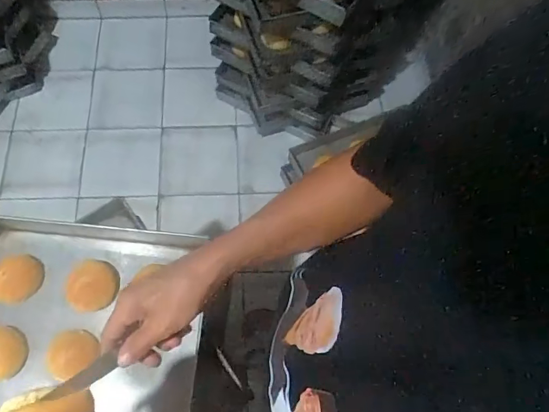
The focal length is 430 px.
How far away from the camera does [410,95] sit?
1.866 m

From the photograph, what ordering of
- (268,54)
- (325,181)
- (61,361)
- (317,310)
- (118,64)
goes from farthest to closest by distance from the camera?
(118,64)
(268,54)
(61,361)
(325,181)
(317,310)

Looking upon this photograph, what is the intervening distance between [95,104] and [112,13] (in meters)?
0.502

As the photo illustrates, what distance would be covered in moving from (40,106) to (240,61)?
0.874 m

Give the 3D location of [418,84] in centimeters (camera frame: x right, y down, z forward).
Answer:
(59.2, -50.5, 183.8)

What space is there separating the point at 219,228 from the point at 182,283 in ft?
3.865

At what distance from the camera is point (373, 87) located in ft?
5.518

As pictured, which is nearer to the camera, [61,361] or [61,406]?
[61,406]

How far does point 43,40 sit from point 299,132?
3.839 ft

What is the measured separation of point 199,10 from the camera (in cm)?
199.7

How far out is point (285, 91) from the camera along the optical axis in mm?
1507

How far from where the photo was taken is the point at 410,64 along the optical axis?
1796 millimetres

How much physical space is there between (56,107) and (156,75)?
45.0 centimetres

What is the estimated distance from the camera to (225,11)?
1419 mm

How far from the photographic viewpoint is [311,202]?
18.16 inches

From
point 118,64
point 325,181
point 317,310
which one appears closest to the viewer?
point 317,310

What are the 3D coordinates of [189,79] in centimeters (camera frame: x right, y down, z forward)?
(-37.6, -55.5, 183.2)

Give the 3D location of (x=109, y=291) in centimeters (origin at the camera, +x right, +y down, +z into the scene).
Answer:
(-30.3, 15.6, 75.5)

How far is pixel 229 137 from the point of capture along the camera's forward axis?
5.751 ft

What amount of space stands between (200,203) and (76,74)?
86.3cm

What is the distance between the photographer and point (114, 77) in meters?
1.810

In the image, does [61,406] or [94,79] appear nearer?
[61,406]

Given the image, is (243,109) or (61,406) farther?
(243,109)
